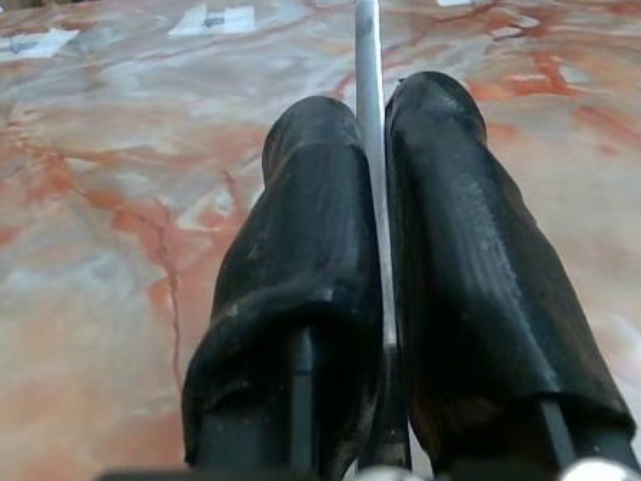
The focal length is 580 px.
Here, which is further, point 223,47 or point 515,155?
point 223,47

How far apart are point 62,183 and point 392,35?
1.064ft

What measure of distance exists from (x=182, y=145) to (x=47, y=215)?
0.310ft

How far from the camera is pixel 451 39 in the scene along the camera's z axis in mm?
503

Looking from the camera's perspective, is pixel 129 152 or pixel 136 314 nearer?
pixel 136 314

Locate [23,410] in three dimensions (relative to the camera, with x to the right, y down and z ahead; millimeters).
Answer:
(-105, 60, 216)

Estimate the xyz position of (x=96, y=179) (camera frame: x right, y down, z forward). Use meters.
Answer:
(-0.136, -0.038, 0.358)

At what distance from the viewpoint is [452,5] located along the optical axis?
1.965 ft

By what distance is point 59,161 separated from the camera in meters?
0.386

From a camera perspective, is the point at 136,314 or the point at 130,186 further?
the point at 130,186

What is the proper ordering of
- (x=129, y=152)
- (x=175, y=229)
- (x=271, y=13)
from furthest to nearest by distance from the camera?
1. (x=271, y=13)
2. (x=129, y=152)
3. (x=175, y=229)

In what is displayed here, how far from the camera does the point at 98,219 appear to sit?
1.043ft

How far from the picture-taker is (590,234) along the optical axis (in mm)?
253

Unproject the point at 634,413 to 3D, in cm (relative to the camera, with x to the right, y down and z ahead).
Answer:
(9.9, 5.4, 17.8)

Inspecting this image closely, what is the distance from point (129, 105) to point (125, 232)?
7.64 inches

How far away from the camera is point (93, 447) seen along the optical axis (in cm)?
19.9

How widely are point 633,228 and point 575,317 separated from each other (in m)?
0.207

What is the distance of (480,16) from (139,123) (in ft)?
1.136

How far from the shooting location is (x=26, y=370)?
0.763 ft

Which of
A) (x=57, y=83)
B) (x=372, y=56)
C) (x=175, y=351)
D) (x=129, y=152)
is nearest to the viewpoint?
(x=372, y=56)

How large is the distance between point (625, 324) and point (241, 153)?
0.789 ft

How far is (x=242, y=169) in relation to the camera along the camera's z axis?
34.4 cm

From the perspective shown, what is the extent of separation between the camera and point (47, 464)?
196mm
